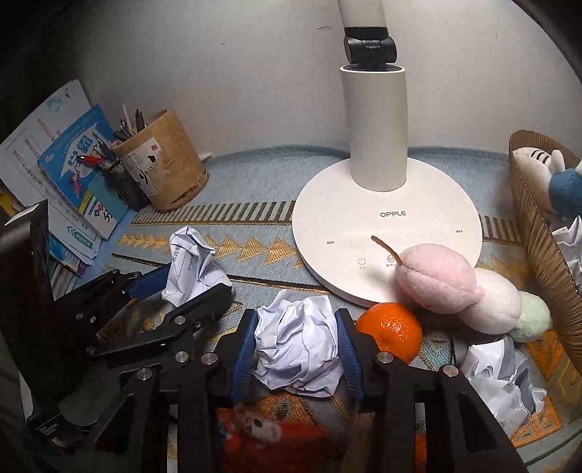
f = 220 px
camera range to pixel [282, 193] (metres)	0.23
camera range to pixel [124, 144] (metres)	0.18
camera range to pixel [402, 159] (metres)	0.15
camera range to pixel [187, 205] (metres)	0.27
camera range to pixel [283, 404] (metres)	0.12
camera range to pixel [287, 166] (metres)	0.25
